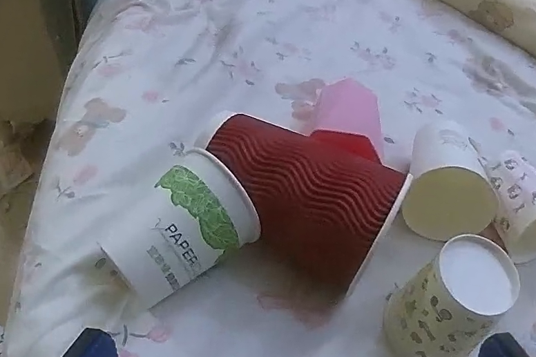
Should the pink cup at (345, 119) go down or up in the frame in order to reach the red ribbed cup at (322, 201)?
down
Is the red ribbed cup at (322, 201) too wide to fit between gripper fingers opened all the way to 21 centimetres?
no
